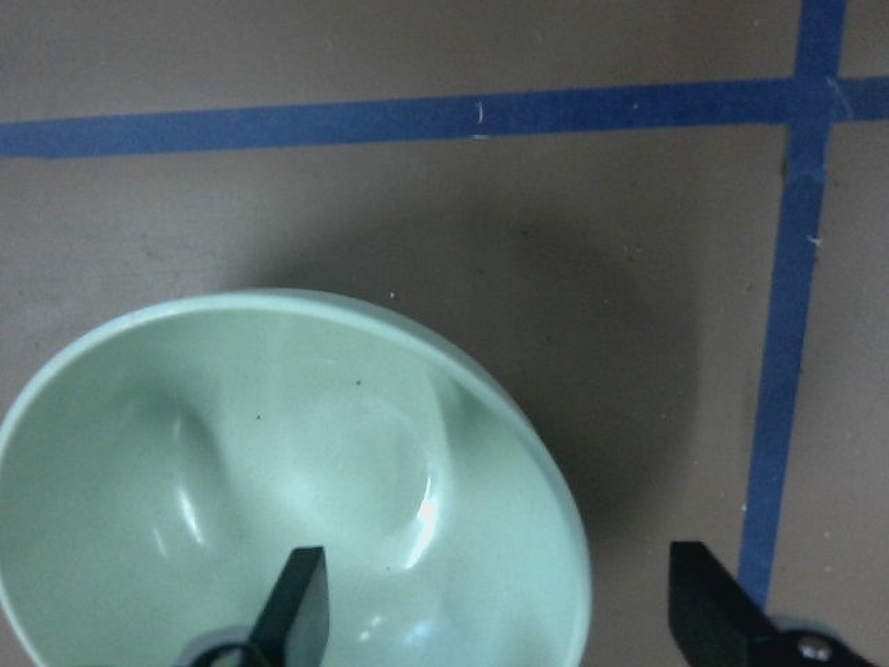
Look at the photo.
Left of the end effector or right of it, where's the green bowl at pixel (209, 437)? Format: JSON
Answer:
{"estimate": "left"}
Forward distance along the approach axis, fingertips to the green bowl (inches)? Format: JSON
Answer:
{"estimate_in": 1.2}
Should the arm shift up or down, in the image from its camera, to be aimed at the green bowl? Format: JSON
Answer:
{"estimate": "up"}
